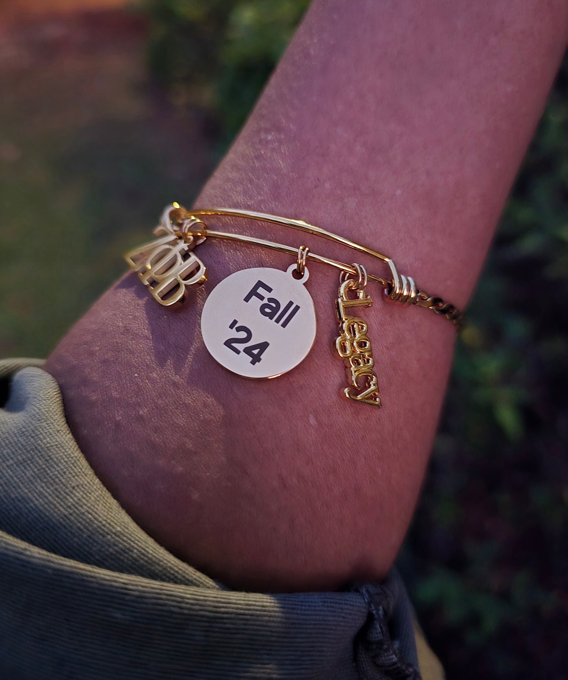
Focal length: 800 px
The real-world length of the gold bangle bracelet at column 272, row 298 comes to approximately 5.9 centimetres.
The round gold disc charm at column 259, row 322 measures 2.0 centimetres across.
The distance from the round gold disc charm at column 259, row 322 to the gold bangle bracelet at column 272, row 298 is 0.5 centimetres.
